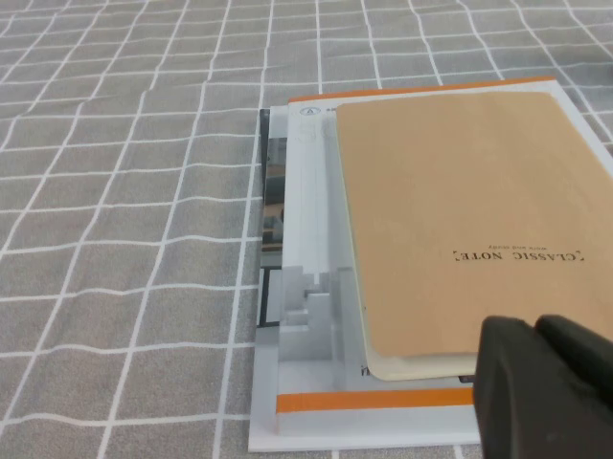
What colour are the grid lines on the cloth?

White

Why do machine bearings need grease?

Grease reduces friction and wear between the moving parts.

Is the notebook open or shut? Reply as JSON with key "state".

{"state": "shut"}

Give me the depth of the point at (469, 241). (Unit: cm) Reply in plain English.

Looking through the camera, the point at (469, 241) is about 27.4 centimetres away.

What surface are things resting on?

They are resting on a surface covered with a checked cloth.

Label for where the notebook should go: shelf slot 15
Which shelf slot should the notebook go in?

Slot 15

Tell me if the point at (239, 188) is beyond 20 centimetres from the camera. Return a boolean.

true

